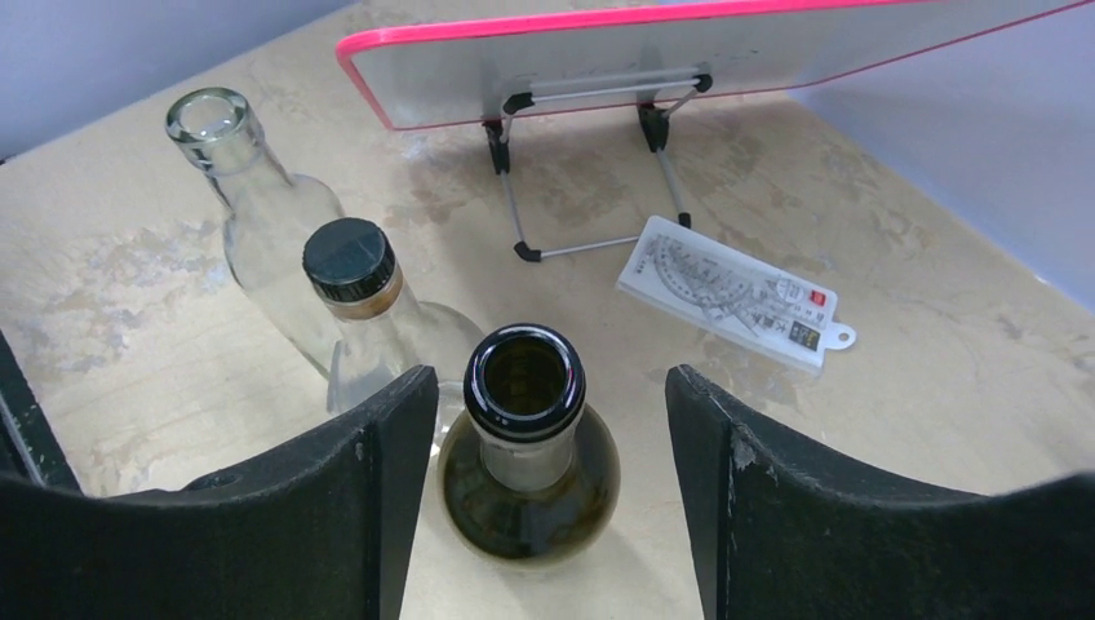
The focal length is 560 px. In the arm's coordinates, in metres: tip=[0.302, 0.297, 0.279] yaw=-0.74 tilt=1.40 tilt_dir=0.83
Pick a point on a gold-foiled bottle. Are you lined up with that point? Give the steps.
Gold-foiled bottle: pixel (518, 522)
Spot straight below the gripper: (552, 376)
Gap right in the image ≈ -0.010 m
Gap up in the image ≈ -0.026 m
Image right, in the arm's axes = (cos(yaw), sin(yaw)) = (cos(-0.74), sin(-0.74)) = (0.738, -0.674)
Image up, in the arm's axes = (-sin(yaw), cos(yaw)) = (0.674, 0.738)
Move = gap right × image right + gap up × image up = -0.010 × (0.738, -0.674) + (-0.026) × (0.674, 0.738) = (-0.025, -0.012) m
Goal = tip + move = (0.302, 0.297) + (-0.025, -0.012) = (0.277, 0.285) m
Length of the move = √((-0.025)² + (-0.012)²) = 0.028 m
Lined up (within 0.02 m)? 0.028 ≥ 0.02, so no
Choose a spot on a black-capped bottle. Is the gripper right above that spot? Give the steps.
Black-capped bottle: pixel (404, 332)
Spot straight below the gripper: (552, 376)
Gap right in the image ≈ -0.057 m
Gap up in the image ≈ 0.043 m
Image right, in the arm's axes = (cos(yaw), sin(yaw)) = (cos(-0.74), sin(-0.74)) = (0.738, -0.674)
Image up, in the arm's axes = (-sin(yaw), cos(yaw)) = (0.674, 0.738)
Move = gap right × image right + gap up × image up = -0.057 × (0.738, -0.674) + 0.043 × (0.674, 0.738) = (-0.013, 0.070) m
Goal = tip + move = (0.302, 0.297) + (-0.013, 0.070) = (0.289, 0.367) m
Length of the move = √((-0.013)² + 0.070²) = 0.071 m
Lined up (within 0.02 m)? 0.071 ≥ 0.02, so no
